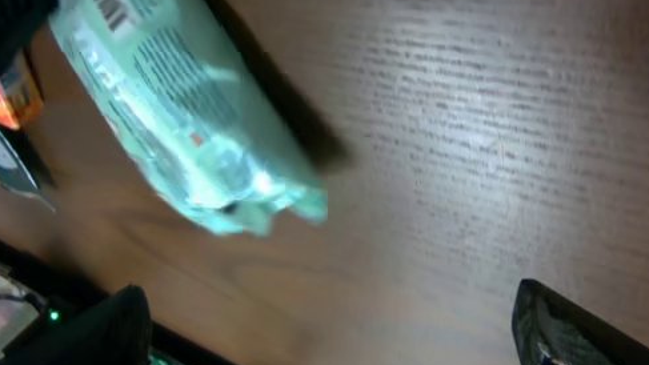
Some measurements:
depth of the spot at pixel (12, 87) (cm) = 22
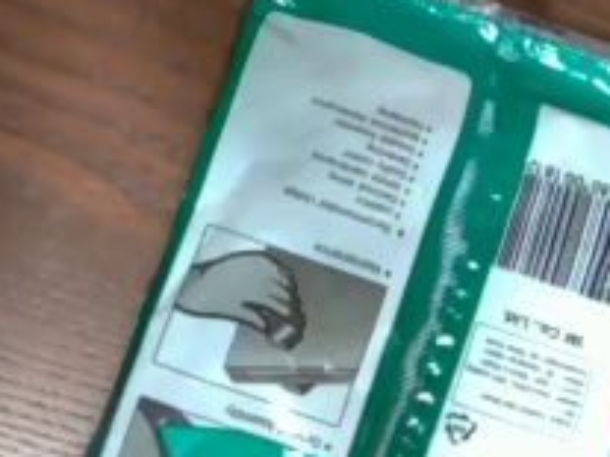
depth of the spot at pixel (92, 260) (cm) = 26
